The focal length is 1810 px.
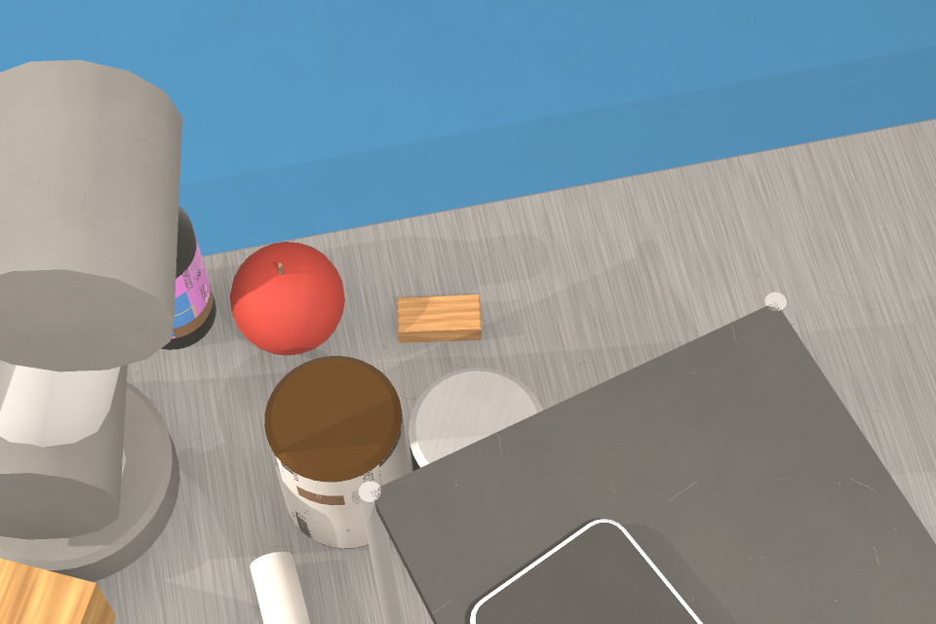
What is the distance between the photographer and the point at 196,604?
1034 mm

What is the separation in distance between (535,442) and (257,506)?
1.172 feet

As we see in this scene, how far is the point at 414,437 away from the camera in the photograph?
3.151 ft

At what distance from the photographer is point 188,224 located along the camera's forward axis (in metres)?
1.037

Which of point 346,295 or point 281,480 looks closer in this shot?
point 281,480

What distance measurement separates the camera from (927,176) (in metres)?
1.157

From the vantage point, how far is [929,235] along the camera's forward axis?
3.730 feet

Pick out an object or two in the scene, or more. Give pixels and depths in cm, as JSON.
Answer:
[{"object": "block", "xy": [439, 318], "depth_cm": 109.7}]

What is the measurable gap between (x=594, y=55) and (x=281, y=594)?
1.224 m

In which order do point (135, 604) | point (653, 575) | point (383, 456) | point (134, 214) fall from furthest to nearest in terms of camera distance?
point (135, 604), point (383, 456), point (134, 214), point (653, 575)

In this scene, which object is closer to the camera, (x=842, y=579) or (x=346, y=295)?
(x=842, y=579)

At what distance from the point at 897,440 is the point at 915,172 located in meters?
0.190

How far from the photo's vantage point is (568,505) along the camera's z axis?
0.730 m

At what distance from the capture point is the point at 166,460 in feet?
3.408

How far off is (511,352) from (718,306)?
0.432 ft

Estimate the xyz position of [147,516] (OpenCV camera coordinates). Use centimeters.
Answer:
(-18.2, 11.6, 102.4)

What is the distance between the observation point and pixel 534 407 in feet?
3.170

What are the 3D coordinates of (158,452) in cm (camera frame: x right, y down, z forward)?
(-17.8, 8.1, 104.0)
